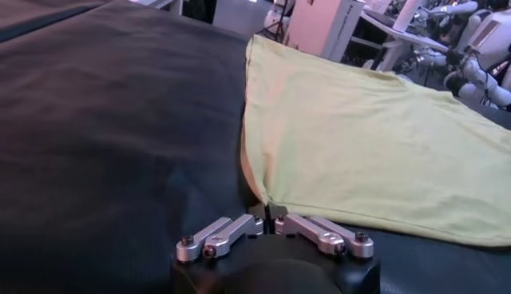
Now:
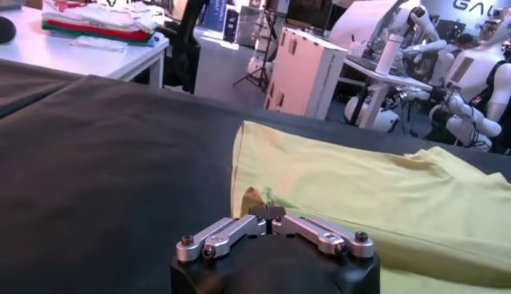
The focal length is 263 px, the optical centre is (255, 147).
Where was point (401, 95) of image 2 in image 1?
[418, 59]
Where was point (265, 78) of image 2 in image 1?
[281, 33]
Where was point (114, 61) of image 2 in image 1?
out of view
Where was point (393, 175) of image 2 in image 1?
[381, 104]
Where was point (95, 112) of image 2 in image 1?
[130, 26]
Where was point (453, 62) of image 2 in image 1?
[479, 26]
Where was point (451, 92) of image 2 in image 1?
[468, 56]
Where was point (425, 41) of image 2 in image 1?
[456, 3]
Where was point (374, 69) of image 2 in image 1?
[391, 26]
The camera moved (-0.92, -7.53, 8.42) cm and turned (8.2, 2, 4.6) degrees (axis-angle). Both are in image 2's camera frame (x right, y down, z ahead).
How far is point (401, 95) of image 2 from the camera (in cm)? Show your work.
In image 1: (418, 59)
Lens distortion: small
Corrected for the turn = (418, 59) rotated by (-8.2, -2, -4.6) degrees = (394, 89)
Disparity in x = 394 - 401 = -7 px, too small to triangulate
Depth ≈ 212.4 cm
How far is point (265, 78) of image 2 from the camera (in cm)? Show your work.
In image 1: (281, 33)
Lens distortion: small
Corrected for the turn = (281, 33) rotated by (-8.2, -2, -4.6) degrees = (263, 74)
Disparity in y = 74 - 78 = -4 px, too small to triangulate
Depth ≈ 364.7 cm
